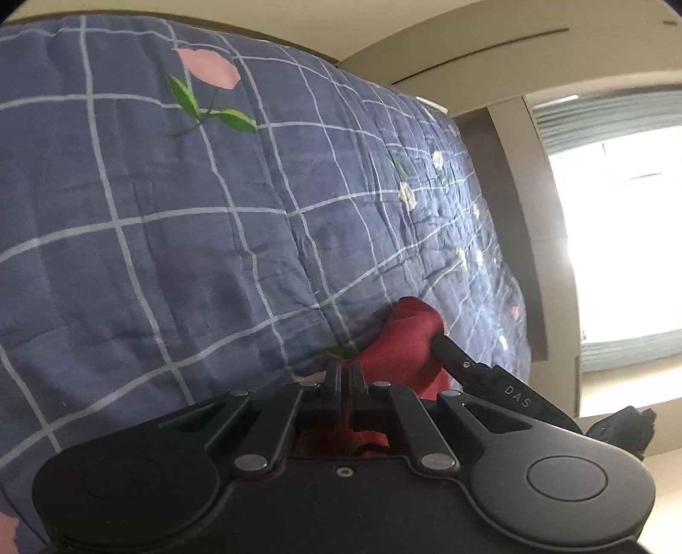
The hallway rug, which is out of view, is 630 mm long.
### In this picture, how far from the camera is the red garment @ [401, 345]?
roughly 0.210 meters

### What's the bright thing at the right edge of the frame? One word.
Window

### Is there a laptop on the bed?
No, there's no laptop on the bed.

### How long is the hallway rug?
The hallway rug is 630 mm long.

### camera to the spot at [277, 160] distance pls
roughly 0.198 meters

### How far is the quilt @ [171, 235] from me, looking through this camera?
roughly 0.129 meters

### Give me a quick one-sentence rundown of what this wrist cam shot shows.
A black gripper is over a bed with a blue checked floral cover and a red cloth item on it, with a bright window off to the right.

